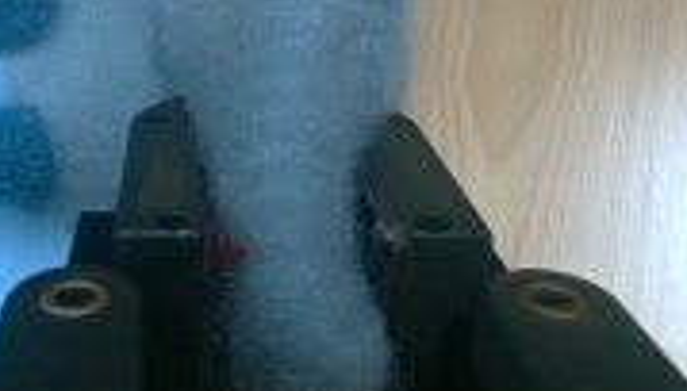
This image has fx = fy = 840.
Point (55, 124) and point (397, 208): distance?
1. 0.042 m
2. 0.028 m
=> 1
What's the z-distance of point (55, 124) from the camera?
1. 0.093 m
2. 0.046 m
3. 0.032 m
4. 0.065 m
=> 1
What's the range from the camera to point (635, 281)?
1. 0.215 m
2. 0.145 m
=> 1
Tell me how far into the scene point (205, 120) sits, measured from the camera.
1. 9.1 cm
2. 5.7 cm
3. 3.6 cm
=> 1
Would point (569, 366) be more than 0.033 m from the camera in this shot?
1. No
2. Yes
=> 2
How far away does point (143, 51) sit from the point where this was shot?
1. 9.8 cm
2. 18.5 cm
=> 1
